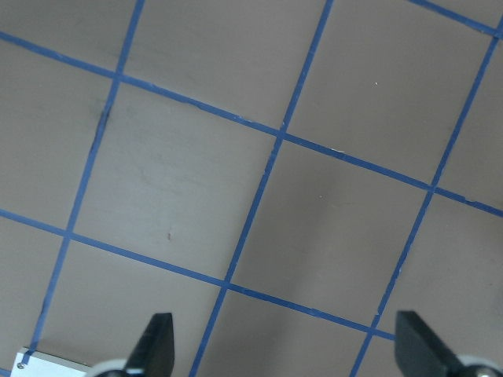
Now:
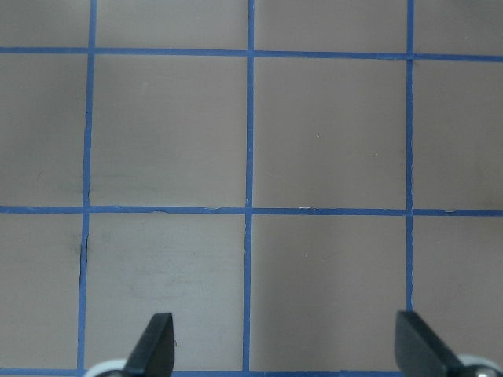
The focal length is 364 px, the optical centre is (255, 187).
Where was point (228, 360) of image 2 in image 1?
[213, 266]
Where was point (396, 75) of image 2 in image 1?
[476, 49]
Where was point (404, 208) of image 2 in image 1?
[429, 183]
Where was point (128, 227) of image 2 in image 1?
[156, 109]
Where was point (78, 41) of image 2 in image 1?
out of view
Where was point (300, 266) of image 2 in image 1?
[311, 205]
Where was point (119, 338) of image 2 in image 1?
[115, 214]
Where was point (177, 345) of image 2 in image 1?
[170, 238]
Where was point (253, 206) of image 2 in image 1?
[287, 131]
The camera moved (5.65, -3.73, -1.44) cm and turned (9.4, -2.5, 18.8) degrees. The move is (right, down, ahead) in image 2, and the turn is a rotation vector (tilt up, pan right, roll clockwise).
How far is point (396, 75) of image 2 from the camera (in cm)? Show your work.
Same point in image 1: (476, 49)
Lens distortion: small
Without the rotation = (476, 49) rotated by (-9.4, 2.5, -18.8) degrees = (438, 48)
Shift in x = 438 - 396 = 42 px
Pixels from centre = 438 - 255 = 183 px
Depth = (focal length · move right - pixels from centre · move ahead) / shift = (364 · 5.65 - 183 · (-1.44)) / 42 = (2056.6 - (-263.52)) / 42 = 2320.12 / 42 = 55.2 cm
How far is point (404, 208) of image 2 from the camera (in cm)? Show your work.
Same point in image 1: (429, 183)
Lens distortion: small
Without the rotation = (429, 183) rotated by (-9.4, 2.5, -18.8) degrees = (447, 183)
Shift in x = 447 - 404 = 43 px
Pixels from centre = 447 - 255 = 192 px
Depth = (focal length · move right - pixels from centre · move ahead) / shift = (364 · 5.65 - 192 · (-1.44)) / 43 = (2056.6 - (-276.48)) / 43 = 2333.08 / 43 = 54.3 cm
